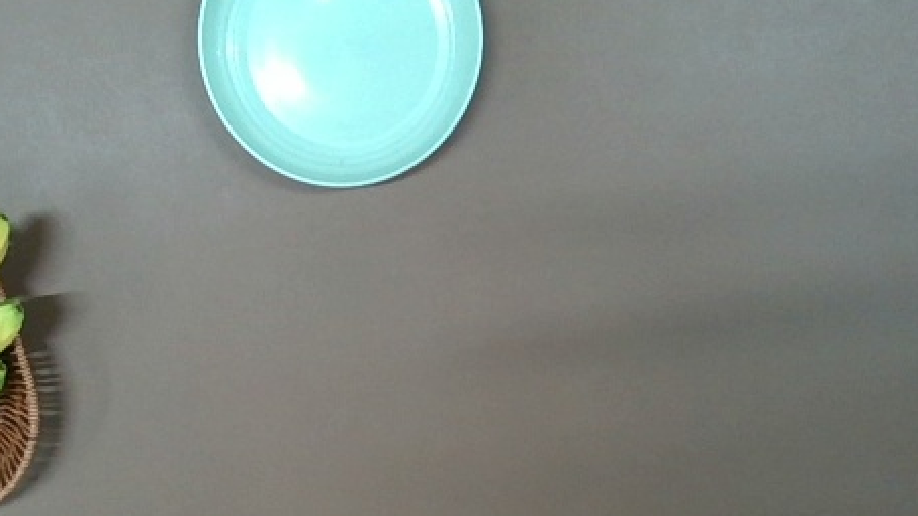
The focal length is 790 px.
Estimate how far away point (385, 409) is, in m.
0.630
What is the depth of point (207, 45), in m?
0.550
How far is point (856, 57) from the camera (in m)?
0.564
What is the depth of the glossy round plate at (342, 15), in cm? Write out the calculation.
Physical size ~ 19.8 cm
Edge pixels: (199, 37), (482, 37)
Size in the image = 482 - 199 = 283 px
Depth = focal length * physical size / size in the image = 790 * 19.8 / 283 = 55.3 cm
